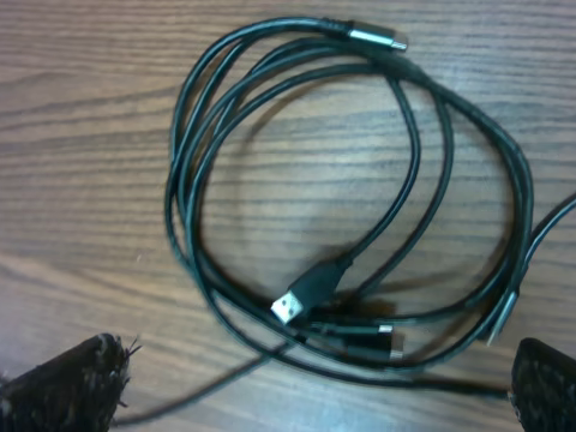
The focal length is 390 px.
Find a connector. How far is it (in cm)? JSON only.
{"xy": [365, 31], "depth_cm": 19.1}
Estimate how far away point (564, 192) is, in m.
0.18
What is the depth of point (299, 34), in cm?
20.4
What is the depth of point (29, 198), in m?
0.25
